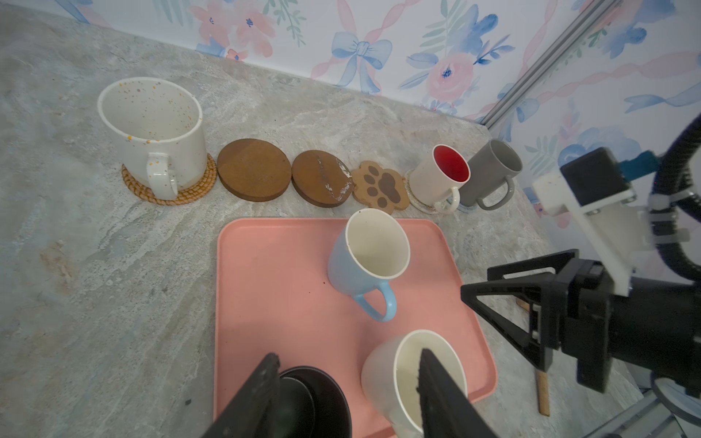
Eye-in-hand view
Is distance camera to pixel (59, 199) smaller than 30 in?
yes

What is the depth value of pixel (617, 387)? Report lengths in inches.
It's 17.7 in away.

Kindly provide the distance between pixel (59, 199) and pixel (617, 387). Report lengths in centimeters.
Around 89.6 cm, point to point.

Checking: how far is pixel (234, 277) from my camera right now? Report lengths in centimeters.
Maybe 30.1 cm.

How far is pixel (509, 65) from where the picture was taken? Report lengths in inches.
It's 26.5 in away.

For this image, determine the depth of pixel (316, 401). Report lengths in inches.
I'd say 10.3 in.

